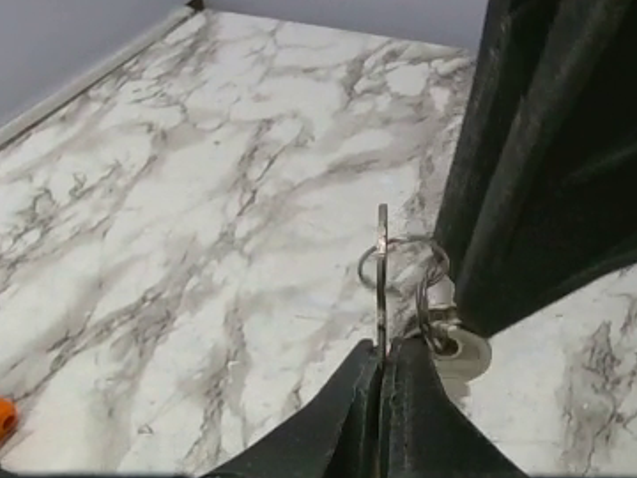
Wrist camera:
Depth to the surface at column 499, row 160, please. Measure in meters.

~0.126 meters

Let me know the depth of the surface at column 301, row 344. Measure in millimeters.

~408 millimeters

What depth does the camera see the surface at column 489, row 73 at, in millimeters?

~133 millimeters

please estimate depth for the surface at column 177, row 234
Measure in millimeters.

~500 millimeters

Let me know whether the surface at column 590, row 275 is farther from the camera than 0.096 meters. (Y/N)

Y

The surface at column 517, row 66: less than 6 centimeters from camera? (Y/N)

N

